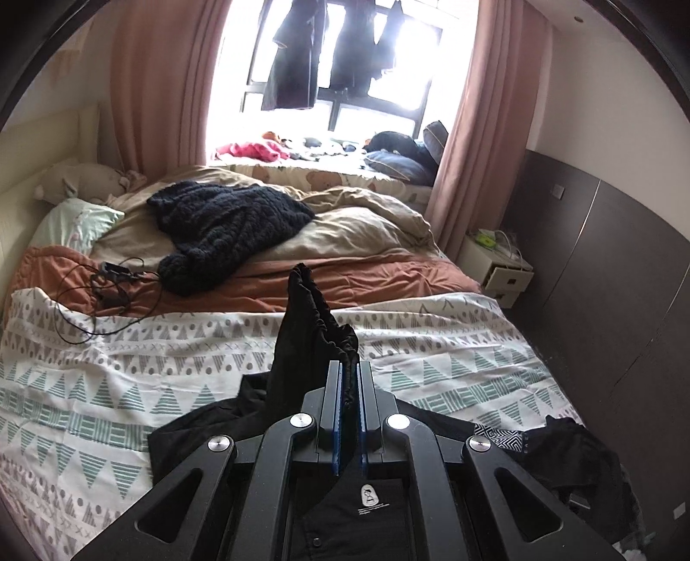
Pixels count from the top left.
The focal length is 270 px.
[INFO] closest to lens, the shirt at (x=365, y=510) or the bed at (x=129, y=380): The shirt.
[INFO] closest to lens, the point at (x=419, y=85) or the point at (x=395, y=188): The point at (x=395, y=188).
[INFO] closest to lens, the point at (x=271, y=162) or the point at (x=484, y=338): The point at (x=484, y=338).
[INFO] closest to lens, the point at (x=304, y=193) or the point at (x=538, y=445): The point at (x=538, y=445).
